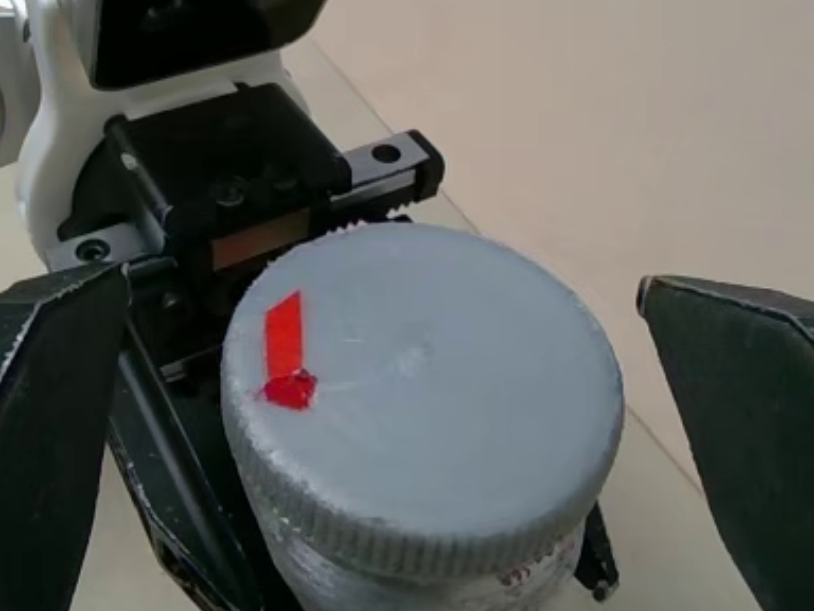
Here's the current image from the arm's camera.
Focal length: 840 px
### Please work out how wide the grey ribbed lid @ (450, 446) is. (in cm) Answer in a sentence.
A grasp on the grey ribbed lid @ (450, 446) requires a jaw opening of about 4.6 centimetres.

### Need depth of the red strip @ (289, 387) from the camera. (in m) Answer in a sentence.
The z-distance from the camera to the red strip @ (289, 387) is 0.097 metres.

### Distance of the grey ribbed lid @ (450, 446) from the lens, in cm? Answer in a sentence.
From where the picture was taken, the grey ribbed lid @ (450, 446) is about 9.2 centimetres away.

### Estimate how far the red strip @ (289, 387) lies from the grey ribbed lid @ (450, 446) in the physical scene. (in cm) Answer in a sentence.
The segment joining the grey ribbed lid @ (450, 446) and the red strip @ (289, 387) has a length of 1.9 centimetres.

